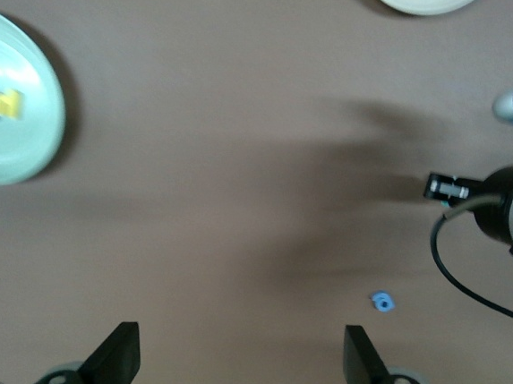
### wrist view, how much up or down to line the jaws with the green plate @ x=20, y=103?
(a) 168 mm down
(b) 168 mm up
b

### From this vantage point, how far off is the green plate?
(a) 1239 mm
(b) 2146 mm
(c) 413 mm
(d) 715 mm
c

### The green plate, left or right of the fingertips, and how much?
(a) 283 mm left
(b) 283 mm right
a

